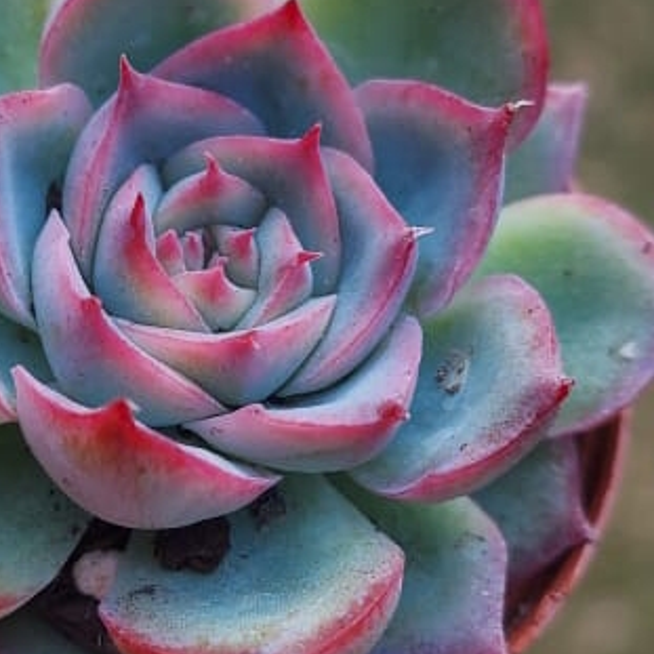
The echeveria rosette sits 140 millimeters from the camera.
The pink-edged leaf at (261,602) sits 137 millimeters from the camera.
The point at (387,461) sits 141 millimeters from the camera.
